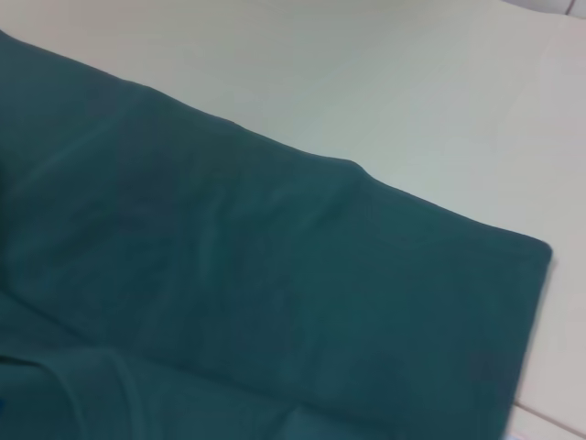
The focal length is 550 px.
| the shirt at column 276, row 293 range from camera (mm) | 347 |
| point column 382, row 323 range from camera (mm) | 342 |
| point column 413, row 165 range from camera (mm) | 464 |
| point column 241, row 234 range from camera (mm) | 379 |
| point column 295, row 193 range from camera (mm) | 415 |
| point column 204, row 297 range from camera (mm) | 338 |
